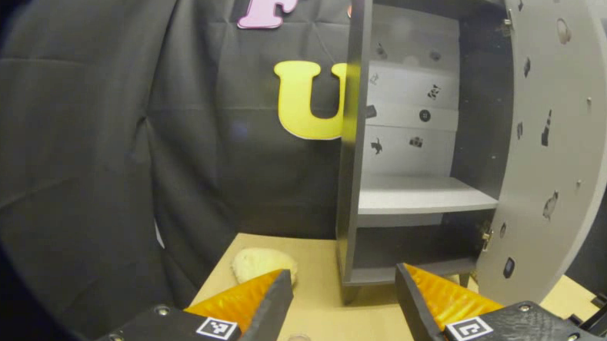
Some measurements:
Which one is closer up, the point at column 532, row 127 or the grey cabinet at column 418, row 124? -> The point at column 532, row 127.
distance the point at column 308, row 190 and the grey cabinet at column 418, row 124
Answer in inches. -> 19.0 inches.
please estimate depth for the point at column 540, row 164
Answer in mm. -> 315 millimeters.
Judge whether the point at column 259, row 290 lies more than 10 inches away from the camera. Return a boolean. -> False
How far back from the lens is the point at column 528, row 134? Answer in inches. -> 13.7 inches.
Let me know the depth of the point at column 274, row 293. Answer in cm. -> 12.3 centimeters.
